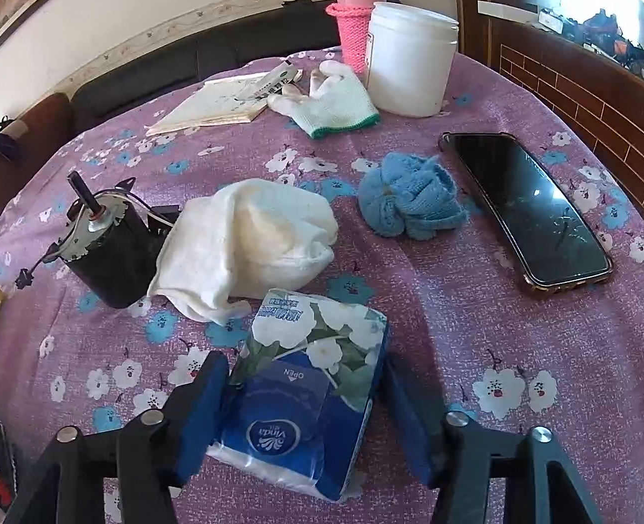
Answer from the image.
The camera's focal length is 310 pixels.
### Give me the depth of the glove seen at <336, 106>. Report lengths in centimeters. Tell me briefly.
The glove seen at <336, 106> sits 25cm from the camera.

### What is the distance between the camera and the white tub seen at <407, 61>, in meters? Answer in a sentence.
The camera sees the white tub seen at <407, 61> at a depth of 0.22m.

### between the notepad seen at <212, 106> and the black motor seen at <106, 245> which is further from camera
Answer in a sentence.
Of the notepad seen at <212, 106> and the black motor seen at <106, 245>, the one with the larger depth is the notepad.

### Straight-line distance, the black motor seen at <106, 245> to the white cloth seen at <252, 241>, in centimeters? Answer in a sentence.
The Euclidean distance from the black motor seen at <106, 245> to the white cloth seen at <252, 241> measures 8cm.

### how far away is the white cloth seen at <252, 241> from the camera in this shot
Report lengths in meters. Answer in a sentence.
The distance from the camera to the white cloth seen at <252, 241> is 0.13m.

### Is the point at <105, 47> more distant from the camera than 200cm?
No.

